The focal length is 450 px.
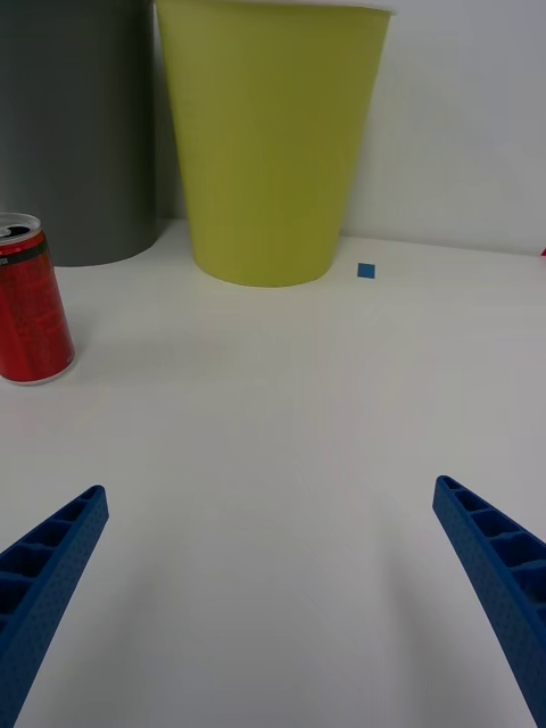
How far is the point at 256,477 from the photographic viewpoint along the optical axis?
0.833ft

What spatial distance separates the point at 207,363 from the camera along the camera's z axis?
33.9 centimetres

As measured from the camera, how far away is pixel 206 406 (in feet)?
0.984

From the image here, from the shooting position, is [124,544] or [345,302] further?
[345,302]

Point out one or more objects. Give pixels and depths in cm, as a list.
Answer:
- green bin (273,135): 35.7 cm

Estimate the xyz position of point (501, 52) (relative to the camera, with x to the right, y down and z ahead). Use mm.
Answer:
(239, -323, 454)

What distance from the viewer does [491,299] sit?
458 mm

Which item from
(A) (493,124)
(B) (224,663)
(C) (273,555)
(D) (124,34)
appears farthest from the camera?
(A) (493,124)

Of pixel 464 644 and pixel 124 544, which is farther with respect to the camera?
pixel 124 544

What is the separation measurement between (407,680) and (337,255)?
1.444 feet

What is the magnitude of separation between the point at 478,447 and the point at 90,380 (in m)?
0.265

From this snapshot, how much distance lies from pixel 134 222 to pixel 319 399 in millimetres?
301

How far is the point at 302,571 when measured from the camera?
209 mm

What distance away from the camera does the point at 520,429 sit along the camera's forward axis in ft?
0.977

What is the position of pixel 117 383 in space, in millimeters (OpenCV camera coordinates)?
(-106, 12, 314)

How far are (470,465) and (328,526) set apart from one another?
0.334ft

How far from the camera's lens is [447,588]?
0.206 meters

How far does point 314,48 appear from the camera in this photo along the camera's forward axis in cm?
31.9
